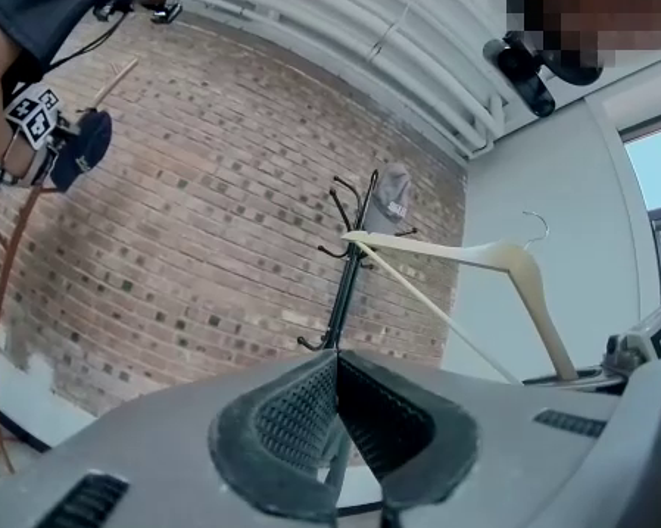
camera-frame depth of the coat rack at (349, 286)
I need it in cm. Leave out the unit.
75.3

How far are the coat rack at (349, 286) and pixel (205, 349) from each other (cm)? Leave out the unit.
62.7

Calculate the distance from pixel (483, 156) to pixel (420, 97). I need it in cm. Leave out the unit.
81.6

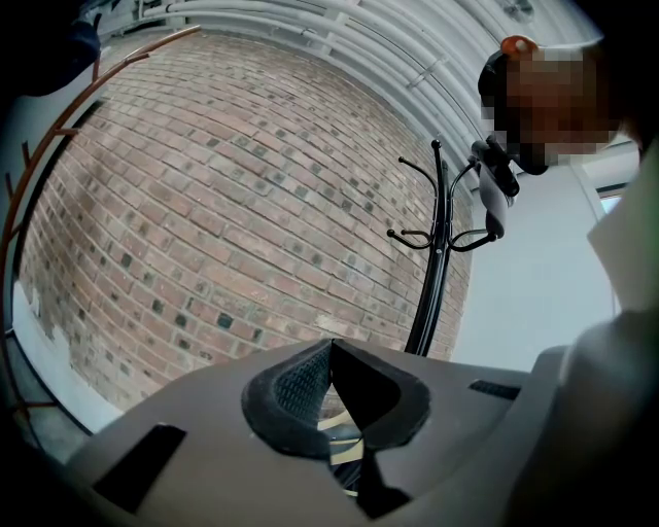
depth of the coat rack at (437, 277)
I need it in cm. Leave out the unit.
30.9

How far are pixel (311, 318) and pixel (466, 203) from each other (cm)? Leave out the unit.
159.9

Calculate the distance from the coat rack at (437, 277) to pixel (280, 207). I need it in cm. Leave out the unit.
47.3

